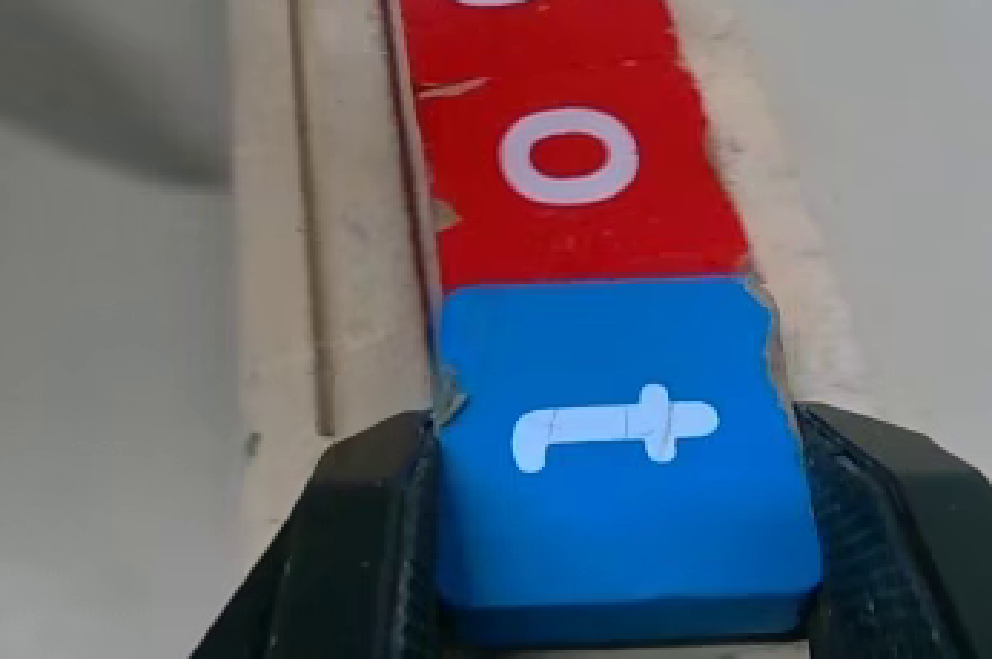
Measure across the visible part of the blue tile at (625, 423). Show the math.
True size ≈ 3.1 cm
Edges: (620, 281), (633, 642)
Size in pixels = √((633 − 620)² + (642 − 281)²) = 361 px
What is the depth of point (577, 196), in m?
0.110
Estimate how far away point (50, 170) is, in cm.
13.0
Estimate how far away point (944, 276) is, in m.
0.120
